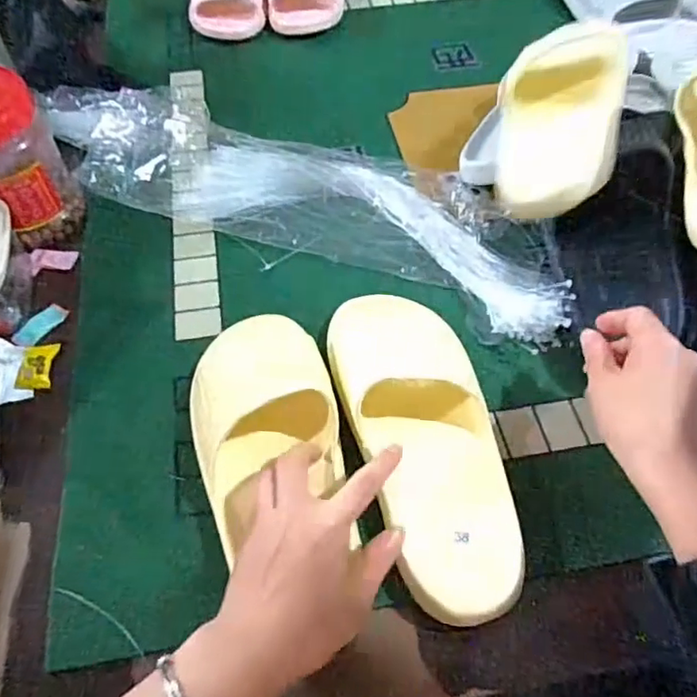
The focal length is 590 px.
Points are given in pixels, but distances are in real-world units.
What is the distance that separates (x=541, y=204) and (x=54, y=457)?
1.385ft

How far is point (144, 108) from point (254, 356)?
33.5 centimetres

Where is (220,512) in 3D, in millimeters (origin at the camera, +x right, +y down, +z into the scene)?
(-86, 110, 393)

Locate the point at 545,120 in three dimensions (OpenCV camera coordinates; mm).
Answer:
(167, -193, 496)

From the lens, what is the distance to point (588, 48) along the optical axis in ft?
1.633

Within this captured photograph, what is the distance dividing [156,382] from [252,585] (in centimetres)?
21.2

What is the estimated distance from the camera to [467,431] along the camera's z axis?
426 mm

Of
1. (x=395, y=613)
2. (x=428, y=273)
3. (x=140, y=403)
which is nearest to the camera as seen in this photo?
(x=395, y=613)

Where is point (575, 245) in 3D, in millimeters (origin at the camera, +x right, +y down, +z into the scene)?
(195, -88, 504)

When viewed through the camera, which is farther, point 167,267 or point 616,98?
point 167,267

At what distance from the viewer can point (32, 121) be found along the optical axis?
50.5 centimetres

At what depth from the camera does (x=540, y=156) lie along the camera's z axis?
0.479 meters

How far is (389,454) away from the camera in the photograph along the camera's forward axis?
0.373 m

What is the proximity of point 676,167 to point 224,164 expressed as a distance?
40.4 centimetres

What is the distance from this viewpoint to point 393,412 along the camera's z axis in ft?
1.408

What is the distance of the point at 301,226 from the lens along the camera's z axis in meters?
0.553

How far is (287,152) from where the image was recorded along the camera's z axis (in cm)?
60.8

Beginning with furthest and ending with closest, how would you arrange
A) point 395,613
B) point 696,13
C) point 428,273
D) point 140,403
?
point 696,13, point 428,273, point 140,403, point 395,613

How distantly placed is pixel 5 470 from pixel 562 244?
48.0 centimetres

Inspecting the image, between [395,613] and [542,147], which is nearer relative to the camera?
[395,613]

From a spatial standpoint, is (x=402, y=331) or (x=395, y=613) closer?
(x=395, y=613)

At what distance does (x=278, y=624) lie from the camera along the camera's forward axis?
0.965ft

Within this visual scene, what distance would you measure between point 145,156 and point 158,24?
10.89 inches
